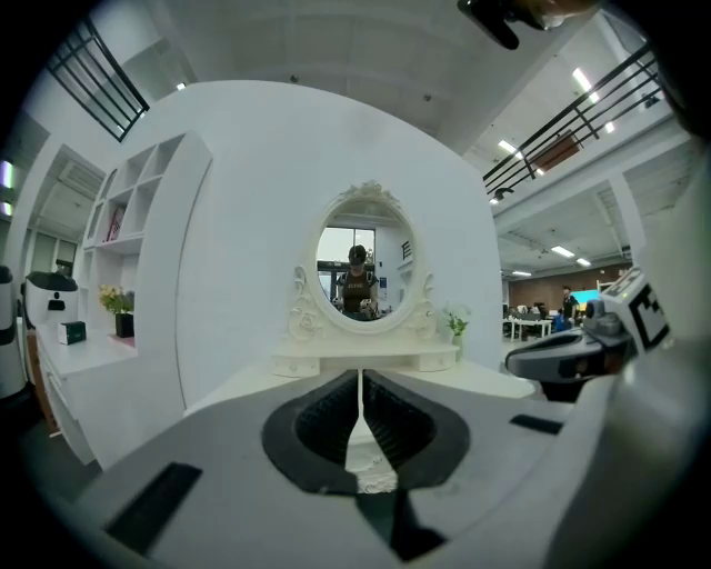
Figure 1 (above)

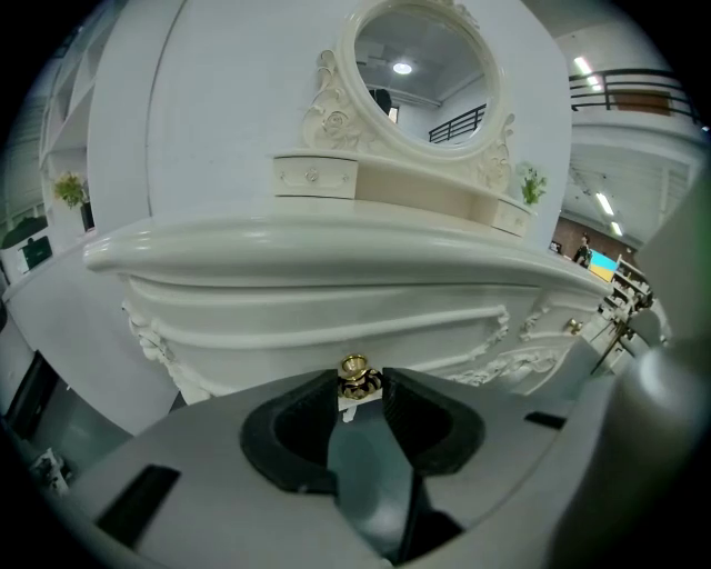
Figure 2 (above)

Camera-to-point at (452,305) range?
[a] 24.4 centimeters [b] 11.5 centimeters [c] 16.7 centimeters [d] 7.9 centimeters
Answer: [b] 11.5 centimeters
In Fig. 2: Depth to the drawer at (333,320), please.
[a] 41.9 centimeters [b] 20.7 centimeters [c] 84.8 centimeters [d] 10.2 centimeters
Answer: [d] 10.2 centimeters
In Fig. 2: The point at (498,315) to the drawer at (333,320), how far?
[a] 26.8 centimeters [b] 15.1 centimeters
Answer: [b] 15.1 centimeters
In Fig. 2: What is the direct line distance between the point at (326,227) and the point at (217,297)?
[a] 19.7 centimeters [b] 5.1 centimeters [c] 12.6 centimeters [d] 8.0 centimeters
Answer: [d] 8.0 centimeters
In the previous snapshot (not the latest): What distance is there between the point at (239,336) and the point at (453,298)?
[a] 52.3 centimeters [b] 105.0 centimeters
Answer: [b] 105.0 centimeters
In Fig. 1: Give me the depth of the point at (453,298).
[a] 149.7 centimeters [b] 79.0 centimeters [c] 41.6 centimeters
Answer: [b] 79.0 centimeters
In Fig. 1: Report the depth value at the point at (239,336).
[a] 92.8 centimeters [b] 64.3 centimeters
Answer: [b] 64.3 centimeters
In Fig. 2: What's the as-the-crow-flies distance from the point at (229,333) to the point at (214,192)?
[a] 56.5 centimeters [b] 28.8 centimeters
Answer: [a] 56.5 centimeters
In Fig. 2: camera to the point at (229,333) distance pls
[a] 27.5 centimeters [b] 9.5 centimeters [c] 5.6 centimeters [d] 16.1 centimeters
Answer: [b] 9.5 centimeters
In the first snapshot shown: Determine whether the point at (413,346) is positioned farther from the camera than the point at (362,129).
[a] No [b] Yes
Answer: [a] No
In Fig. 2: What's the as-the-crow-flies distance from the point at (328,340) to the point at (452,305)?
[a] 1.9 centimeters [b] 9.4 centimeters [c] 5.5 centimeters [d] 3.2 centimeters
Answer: [b] 9.4 centimeters
